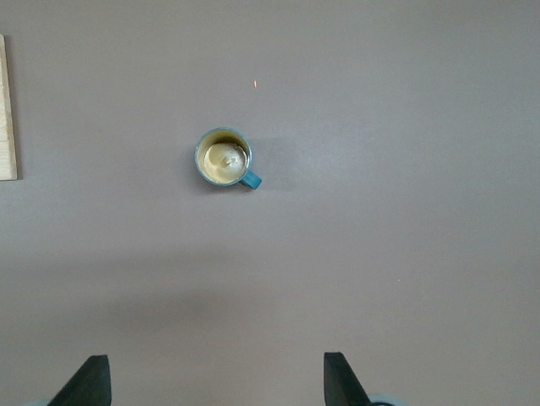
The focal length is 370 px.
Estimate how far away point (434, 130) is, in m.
0.600
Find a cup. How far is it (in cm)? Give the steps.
Position in the image: (223, 151)
Edge pixels: (214, 129), (232, 184)
Size in pixels = √((232 - 214)² + (184 - 129)²) = 58 px
True size ≈ 9.4 cm
Distance from the camera = focal length × true size / size in pixels = 370 × 9.4 / 58 = 60.0 cm
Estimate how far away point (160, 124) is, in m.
0.610
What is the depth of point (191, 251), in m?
0.631
